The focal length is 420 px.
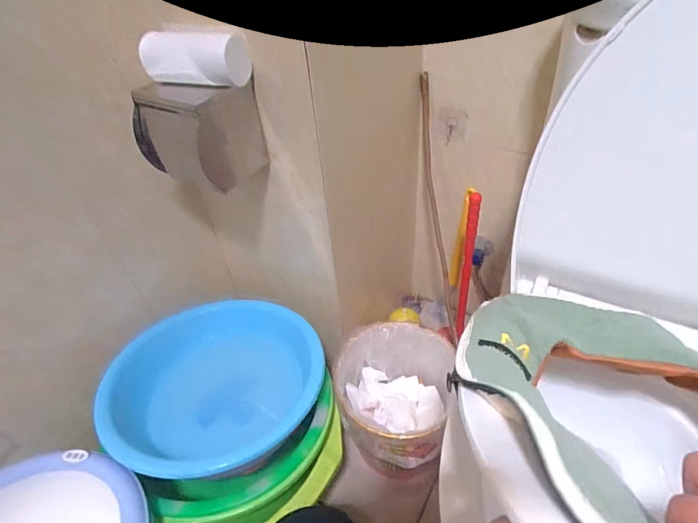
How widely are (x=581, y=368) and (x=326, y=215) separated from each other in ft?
1.397

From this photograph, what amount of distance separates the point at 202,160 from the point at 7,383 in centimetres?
46.8

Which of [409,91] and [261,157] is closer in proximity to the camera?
[261,157]

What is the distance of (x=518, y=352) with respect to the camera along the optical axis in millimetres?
443

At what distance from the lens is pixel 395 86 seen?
0.733 metres

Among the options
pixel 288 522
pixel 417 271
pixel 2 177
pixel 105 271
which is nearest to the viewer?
pixel 288 522

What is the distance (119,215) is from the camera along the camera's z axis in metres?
0.693

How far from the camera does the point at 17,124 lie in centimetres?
53.4

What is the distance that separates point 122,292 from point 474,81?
741 mm

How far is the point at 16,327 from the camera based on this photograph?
2.050 feet

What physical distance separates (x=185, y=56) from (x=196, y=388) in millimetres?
508

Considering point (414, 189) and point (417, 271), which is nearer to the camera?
point (414, 189)

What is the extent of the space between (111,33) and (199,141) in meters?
0.212

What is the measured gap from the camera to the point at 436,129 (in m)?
0.818

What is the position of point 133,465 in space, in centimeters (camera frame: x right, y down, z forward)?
(-30.0, 28.5, 58.1)

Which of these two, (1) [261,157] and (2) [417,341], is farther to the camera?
(2) [417,341]

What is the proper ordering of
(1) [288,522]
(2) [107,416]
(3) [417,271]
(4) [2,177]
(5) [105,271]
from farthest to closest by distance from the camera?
(3) [417,271], (5) [105,271], (2) [107,416], (4) [2,177], (1) [288,522]

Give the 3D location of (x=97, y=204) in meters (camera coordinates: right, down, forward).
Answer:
(-0.394, -0.090, 0.653)

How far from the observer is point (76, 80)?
57.7 centimetres

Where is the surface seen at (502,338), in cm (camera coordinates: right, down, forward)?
(17.1, 8.7, 46.6)

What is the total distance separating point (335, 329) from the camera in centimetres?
83.9

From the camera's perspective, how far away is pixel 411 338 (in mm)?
792

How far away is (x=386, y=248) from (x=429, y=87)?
0.337 metres
